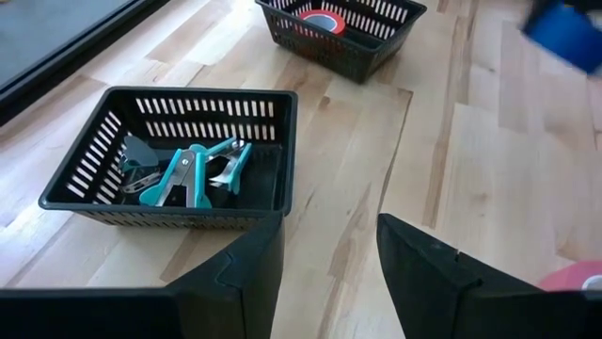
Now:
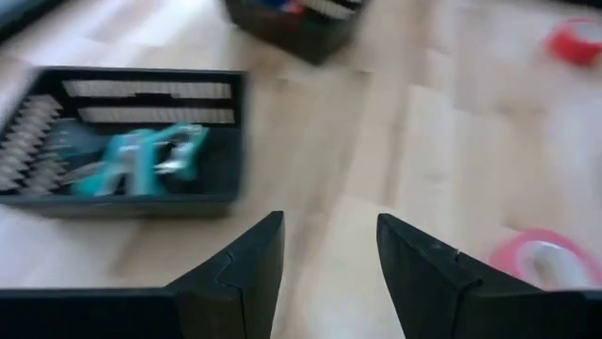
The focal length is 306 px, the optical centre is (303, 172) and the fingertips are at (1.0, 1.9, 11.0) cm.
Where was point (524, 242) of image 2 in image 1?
[576, 272]
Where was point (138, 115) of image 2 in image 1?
[192, 131]
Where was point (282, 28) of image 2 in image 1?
[326, 48]
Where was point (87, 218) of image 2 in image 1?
[141, 226]
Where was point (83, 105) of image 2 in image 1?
[144, 122]
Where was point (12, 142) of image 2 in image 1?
[82, 155]
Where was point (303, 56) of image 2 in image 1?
[347, 75]
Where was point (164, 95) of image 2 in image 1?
[215, 113]
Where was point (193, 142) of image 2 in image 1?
[238, 157]
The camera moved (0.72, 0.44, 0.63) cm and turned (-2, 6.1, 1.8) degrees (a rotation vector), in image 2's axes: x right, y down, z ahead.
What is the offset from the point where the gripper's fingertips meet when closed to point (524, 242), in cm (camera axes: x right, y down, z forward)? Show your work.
In image 1: (576, 272)
Lens distortion: small
Without the rotation = (576, 272) rotated by (2, -6.1, -1.8) degrees = (523, 245)
Disparity in y = 245 - 242 = 3 px, too small to triangulate
Depth by eye ≈ 20.9 cm
Right of the camera ≈ 15.3 cm
Down from the camera ≈ 4.8 cm
From the fingertips = (right, down, depth) - fingertips = (15.3, 4.8, 20.9) - (1.0, 1.9, 11.0) = (14.3, 2.9, 9.9) cm
Between the fingers? no
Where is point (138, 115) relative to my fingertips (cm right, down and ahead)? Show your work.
In image 1: (192, 131)
Lens distortion: small, but there's too little parallax to triangulate reliably
Depth by eye ≈ 25.6 cm
Right of the camera ≈ -14.0 cm
Down from the camera ≈ -4.9 cm
From the fingertips = (right, down, depth) - fingertips = (-14.0, -4.9, 25.6) - (1.0, 1.9, 11.0) = (-15.0, -6.8, 14.6) cm
Between the fingers? no
